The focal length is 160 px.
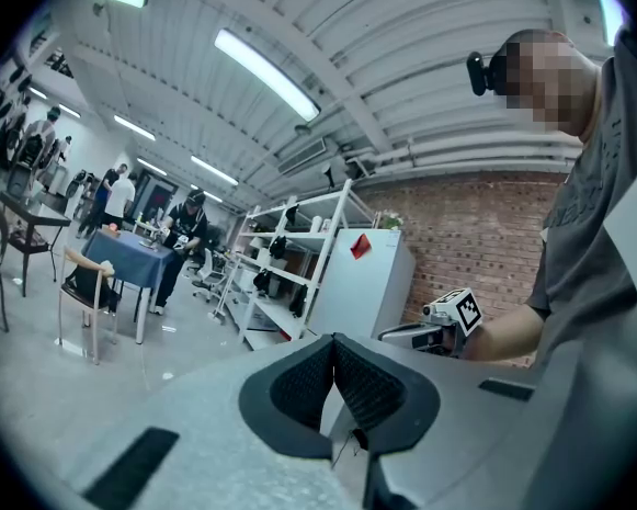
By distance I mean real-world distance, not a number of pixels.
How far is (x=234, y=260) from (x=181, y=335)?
1554 millimetres

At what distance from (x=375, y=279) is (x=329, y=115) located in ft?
6.51

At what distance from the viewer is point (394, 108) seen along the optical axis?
50.20 inches

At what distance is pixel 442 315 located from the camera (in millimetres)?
248

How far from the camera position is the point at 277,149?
2.60m

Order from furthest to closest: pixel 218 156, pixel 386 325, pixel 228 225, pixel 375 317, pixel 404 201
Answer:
pixel 228 225, pixel 218 156, pixel 404 201, pixel 386 325, pixel 375 317

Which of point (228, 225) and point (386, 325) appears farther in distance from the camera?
point (228, 225)

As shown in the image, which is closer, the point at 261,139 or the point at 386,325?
the point at 386,325

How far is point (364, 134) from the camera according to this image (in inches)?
69.63

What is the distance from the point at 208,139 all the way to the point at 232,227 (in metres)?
3.34

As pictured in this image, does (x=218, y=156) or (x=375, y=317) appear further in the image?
(x=218, y=156)

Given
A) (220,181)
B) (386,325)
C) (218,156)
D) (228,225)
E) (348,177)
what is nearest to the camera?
(386,325)

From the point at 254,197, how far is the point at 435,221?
469.2cm

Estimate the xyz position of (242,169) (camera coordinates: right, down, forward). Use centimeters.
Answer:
(-185.6, -207.0, 360.1)

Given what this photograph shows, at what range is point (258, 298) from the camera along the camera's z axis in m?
1.91

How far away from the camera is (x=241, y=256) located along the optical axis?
8.719 feet

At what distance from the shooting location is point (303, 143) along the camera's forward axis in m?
2.28

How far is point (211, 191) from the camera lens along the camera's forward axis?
4794mm

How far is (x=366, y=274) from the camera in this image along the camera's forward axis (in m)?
1.03

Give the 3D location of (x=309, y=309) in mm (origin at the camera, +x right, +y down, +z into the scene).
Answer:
(-70, 427, 1257)

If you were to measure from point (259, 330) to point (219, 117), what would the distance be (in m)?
3.34

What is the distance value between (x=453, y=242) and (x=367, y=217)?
873 millimetres

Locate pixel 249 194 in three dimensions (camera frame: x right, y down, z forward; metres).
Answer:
(-2.059, -1.782, 4.590)
